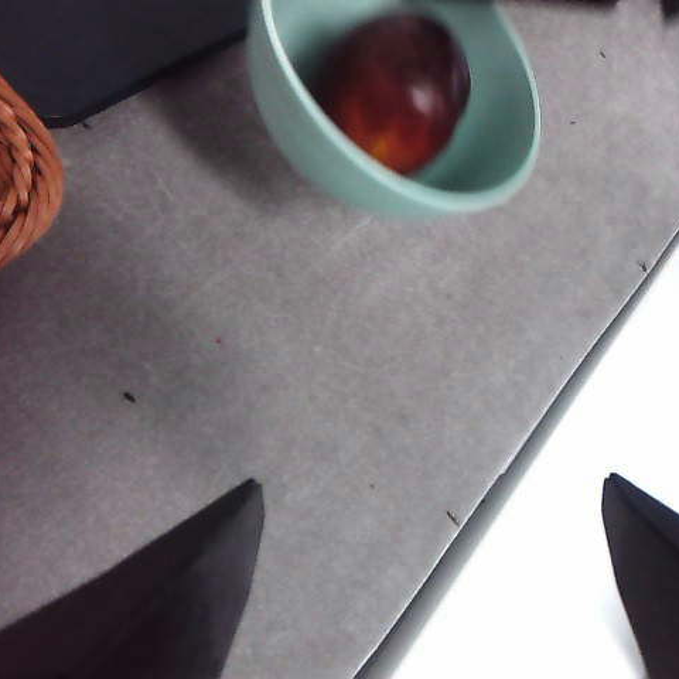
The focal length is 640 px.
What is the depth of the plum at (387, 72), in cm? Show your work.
Real size ≈ 6.0 cm
Edges: (348, 33), (451, 136)
Size in the image = √((451 - 348)² + (136 - 33)²) = 146 px
Depth = focal length · real size / size in the image = 640 · 6.0 / 146 = 26.3 cm
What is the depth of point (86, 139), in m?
0.283
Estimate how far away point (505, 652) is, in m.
0.314
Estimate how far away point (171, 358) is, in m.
0.277
